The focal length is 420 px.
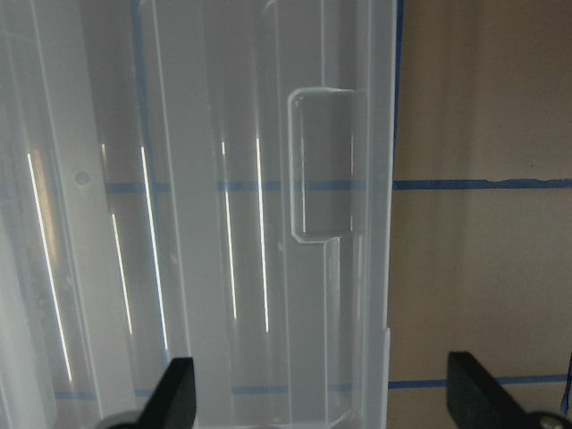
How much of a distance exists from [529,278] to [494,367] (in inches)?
4.64

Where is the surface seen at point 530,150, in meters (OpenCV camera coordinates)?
(0.250, -0.066, 0.427)

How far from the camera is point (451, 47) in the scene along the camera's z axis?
398 mm

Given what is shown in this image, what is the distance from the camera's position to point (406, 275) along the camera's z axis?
0.458m

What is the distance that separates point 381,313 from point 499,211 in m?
0.258

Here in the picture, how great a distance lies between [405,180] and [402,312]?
152 mm

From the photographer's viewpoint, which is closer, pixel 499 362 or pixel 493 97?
pixel 493 97

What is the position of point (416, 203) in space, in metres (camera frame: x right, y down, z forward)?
(0.135, -0.012, 0.437)

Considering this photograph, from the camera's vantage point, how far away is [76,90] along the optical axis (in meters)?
0.361

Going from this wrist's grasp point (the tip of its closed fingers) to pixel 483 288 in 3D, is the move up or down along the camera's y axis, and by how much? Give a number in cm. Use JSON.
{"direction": "down", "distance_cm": 2.5}

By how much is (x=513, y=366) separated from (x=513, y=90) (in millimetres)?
320

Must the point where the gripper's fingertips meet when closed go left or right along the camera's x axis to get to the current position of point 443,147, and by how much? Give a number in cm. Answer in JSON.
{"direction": "right", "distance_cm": 14.6}

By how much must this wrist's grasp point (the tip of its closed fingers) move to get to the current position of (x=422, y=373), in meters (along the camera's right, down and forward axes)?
(0.147, 0.130, 0.332)

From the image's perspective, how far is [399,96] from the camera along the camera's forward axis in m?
0.408

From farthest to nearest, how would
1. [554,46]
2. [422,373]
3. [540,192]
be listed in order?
[422,373] → [540,192] → [554,46]

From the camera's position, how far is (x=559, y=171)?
0.434m

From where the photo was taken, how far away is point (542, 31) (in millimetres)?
397

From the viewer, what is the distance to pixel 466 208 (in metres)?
0.440

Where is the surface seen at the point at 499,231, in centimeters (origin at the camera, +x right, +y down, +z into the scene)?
(22.8, 1.8, 44.9)

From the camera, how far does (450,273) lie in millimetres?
459

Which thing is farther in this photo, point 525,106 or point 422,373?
point 422,373

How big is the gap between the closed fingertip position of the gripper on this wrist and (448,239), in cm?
33.2

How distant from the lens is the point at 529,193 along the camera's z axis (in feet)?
1.442

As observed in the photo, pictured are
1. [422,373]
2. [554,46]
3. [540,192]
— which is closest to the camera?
[554,46]

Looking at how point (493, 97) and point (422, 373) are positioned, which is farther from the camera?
point (422, 373)

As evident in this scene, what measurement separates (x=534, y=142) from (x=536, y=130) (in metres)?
0.012

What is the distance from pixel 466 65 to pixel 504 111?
62 millimetres
